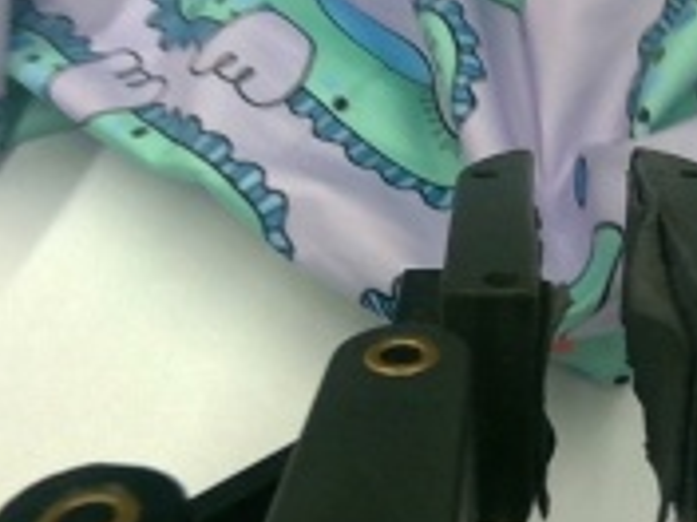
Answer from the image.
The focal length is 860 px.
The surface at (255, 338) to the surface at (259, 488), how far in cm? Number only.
9.5
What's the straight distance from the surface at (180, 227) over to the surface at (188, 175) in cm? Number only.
1.8
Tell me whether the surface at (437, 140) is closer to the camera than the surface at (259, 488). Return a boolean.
False
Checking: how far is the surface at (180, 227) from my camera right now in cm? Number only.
18.7
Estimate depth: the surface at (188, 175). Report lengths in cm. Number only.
17.2
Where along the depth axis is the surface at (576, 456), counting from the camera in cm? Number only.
14.0
